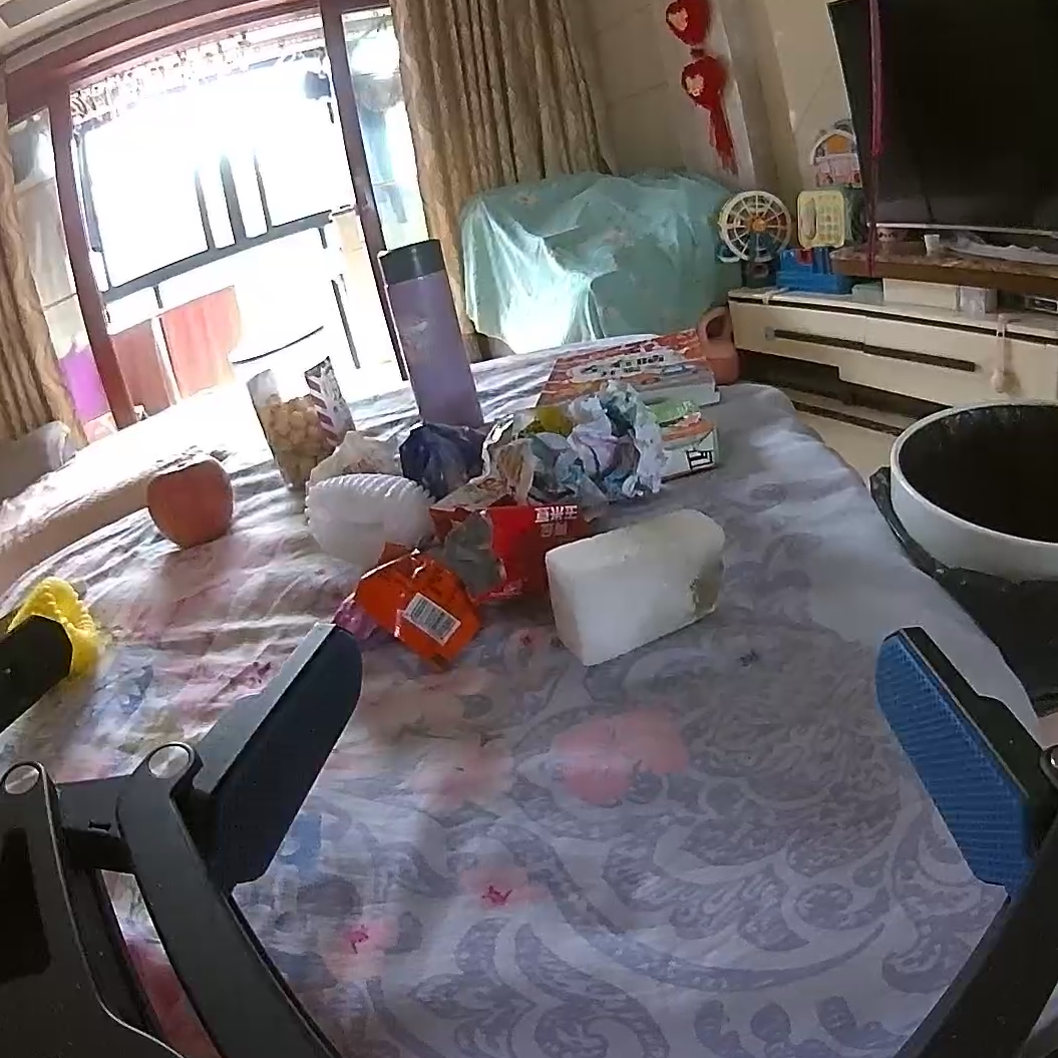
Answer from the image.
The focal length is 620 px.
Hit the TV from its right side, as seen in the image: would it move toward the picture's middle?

Yes

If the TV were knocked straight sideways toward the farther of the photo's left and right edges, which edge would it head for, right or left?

Left

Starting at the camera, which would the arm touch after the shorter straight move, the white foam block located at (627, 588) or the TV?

The white foam block

